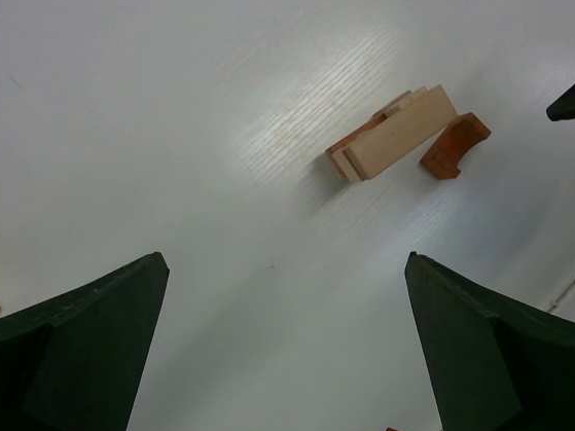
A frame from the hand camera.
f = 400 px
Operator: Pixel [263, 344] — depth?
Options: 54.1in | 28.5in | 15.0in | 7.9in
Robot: 15.0in
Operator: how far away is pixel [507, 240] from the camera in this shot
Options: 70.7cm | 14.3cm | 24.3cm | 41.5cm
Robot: 41.5cm
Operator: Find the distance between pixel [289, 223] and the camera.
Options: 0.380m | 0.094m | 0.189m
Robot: 0.380m
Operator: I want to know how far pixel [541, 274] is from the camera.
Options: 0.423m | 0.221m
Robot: 0.423m
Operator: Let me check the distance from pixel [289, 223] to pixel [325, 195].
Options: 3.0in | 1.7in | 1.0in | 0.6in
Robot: 1.7in
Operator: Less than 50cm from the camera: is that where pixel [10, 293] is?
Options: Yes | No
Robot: Yes
